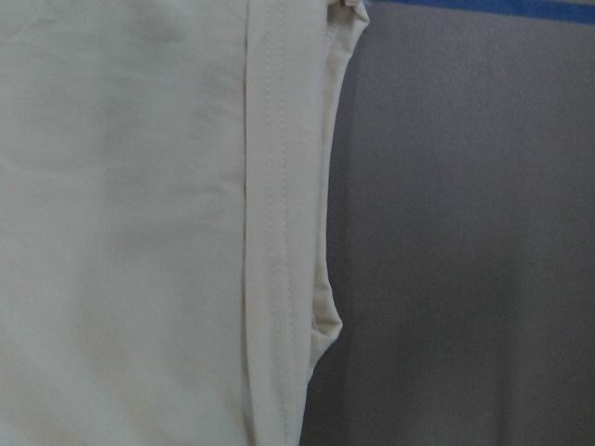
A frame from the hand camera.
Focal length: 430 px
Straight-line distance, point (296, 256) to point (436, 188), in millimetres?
75
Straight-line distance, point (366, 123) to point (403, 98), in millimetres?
22
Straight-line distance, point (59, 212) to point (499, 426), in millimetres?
223
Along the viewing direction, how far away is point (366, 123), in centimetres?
20.9
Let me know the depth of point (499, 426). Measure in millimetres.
192
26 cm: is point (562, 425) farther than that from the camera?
no
